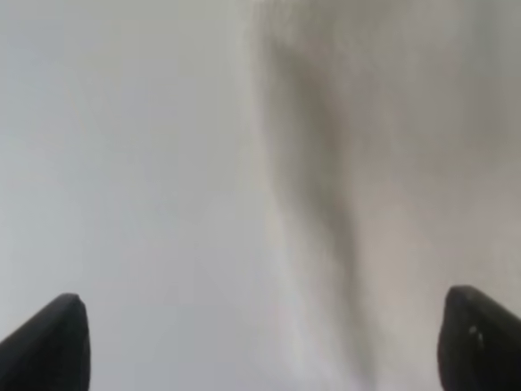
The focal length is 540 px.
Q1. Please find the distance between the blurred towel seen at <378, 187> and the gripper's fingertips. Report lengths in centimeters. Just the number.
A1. 8.4

